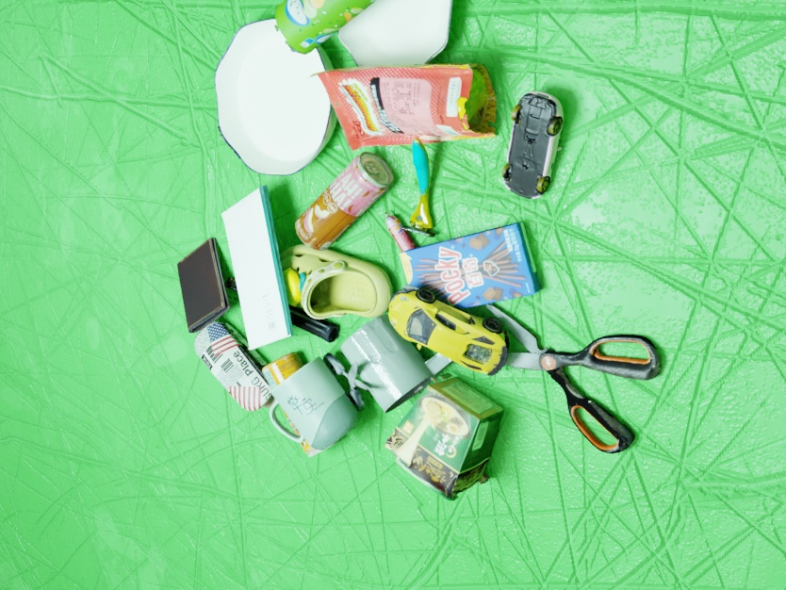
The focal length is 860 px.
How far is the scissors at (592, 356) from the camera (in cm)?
100.2
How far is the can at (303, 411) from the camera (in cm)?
125.0
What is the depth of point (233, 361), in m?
1.267
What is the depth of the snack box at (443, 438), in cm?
107.3
